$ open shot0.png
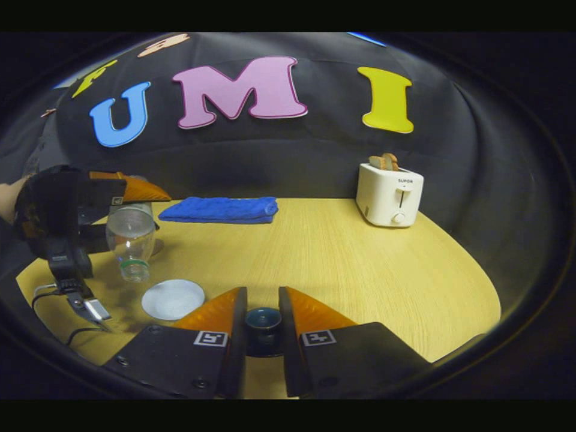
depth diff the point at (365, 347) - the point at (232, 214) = -41 cm
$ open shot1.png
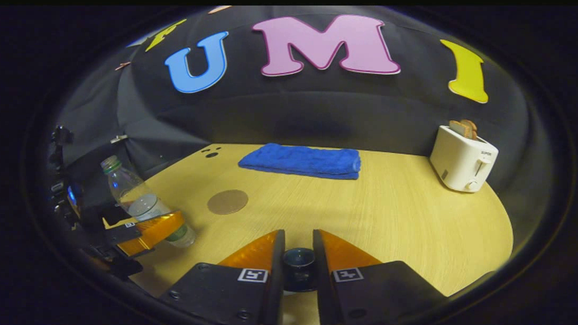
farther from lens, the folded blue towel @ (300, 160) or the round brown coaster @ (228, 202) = the folded blue towel
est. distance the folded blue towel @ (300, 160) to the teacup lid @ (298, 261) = 38 cm
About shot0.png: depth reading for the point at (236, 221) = 45 cm
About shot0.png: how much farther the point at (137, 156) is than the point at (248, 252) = 13 cm
